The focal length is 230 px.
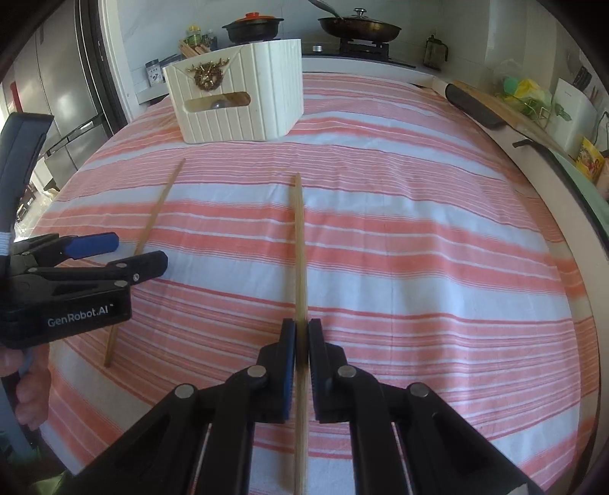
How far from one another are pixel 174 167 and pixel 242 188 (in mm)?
113

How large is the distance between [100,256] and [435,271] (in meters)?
0.287

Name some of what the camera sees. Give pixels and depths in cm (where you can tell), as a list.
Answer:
- cream utensil box (235, 122): 23.6 cm
- pan (360, 27)
- steel fridge (58, 94)
- black pot (253, 28)
- loose chopstick (155, 213): 19.0 cm
- dark cutting board (476, 106)

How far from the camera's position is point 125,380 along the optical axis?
0.105 meters

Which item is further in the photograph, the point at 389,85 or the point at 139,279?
the point at 389,85

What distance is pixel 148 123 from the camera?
14.77 inches

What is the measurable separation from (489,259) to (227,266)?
0.672ft

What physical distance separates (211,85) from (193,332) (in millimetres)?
253

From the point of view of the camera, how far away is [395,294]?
13.6 cm

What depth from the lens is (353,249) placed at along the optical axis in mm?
157

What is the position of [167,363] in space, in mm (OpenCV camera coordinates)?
(-80, 60, 114)

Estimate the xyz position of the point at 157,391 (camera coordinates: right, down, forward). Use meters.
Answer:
(-0.085, 0.076, 0.104)

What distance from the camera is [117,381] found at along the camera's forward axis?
103 mm

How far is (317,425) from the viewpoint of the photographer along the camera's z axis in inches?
3.77

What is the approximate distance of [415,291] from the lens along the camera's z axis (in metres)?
0.135

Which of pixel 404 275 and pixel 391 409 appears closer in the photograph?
pixel 391 409

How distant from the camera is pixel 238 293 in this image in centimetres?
14.2

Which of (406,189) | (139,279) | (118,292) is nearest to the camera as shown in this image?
(118,292)
